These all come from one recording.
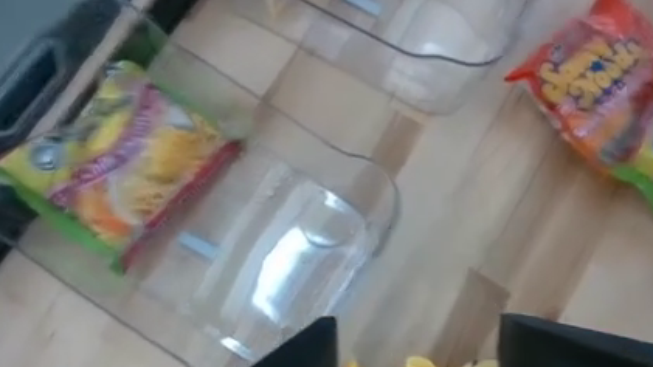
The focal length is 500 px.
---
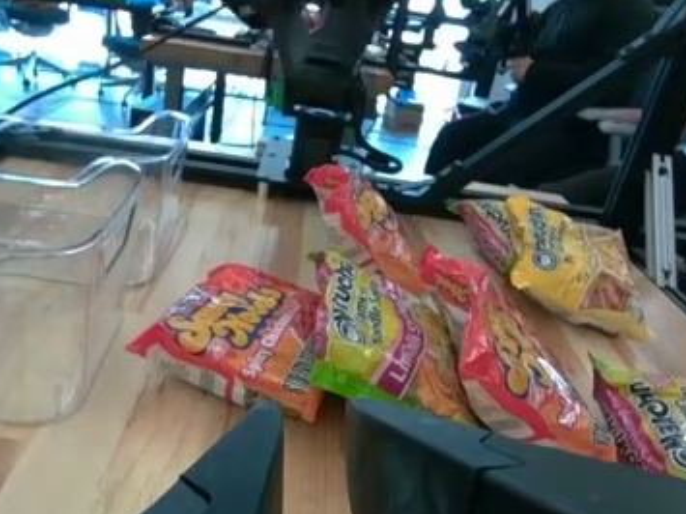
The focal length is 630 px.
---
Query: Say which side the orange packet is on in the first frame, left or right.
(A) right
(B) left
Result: (A) right
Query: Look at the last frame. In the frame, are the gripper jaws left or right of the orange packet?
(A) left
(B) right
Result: (B) right
